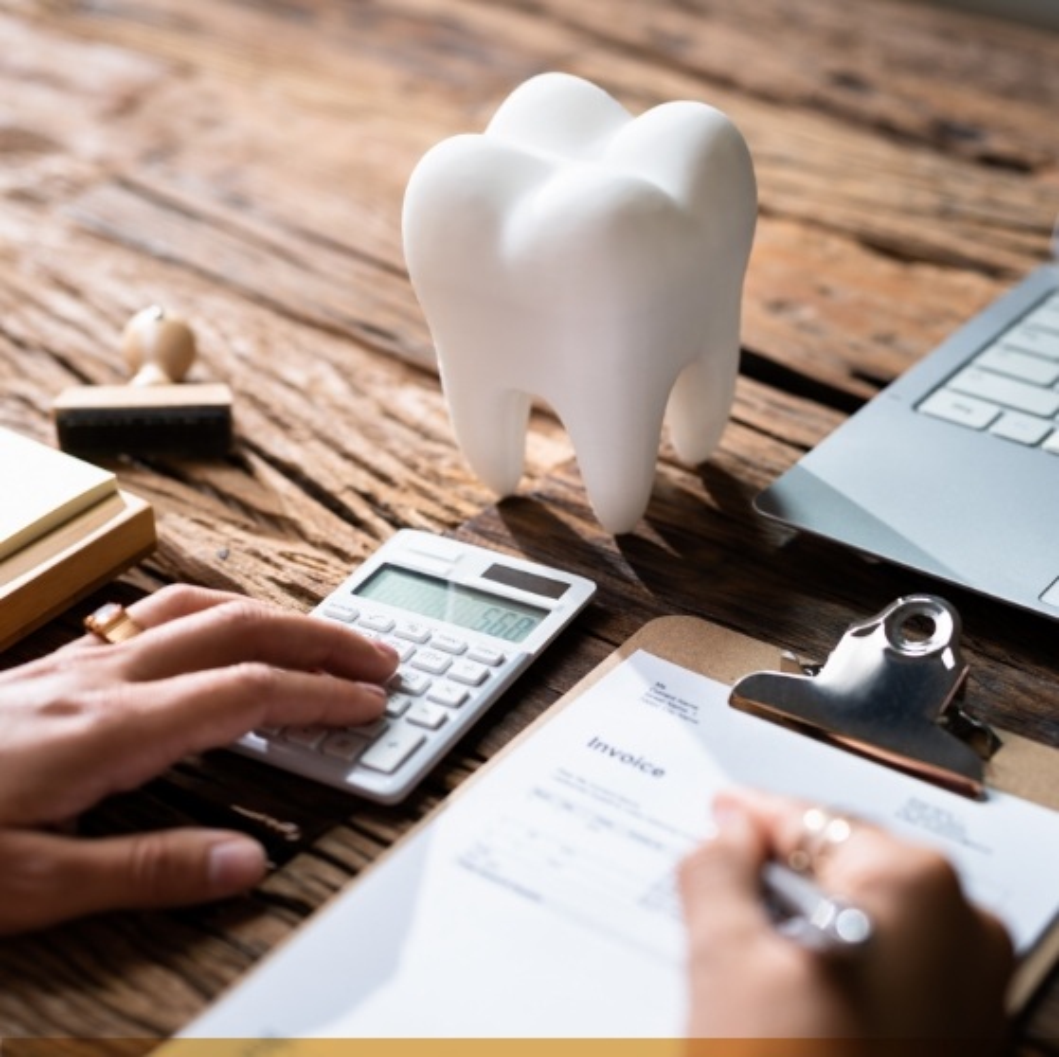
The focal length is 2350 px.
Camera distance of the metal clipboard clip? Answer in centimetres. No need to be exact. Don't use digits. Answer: sixty-six centimetres
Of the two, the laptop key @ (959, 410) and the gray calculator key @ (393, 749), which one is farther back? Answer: the laptop key
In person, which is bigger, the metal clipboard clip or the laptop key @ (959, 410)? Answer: the metal clipboard clip
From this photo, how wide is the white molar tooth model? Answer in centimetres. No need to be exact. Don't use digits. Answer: ten centimetres
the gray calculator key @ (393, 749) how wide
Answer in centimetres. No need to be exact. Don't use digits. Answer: one centimetre
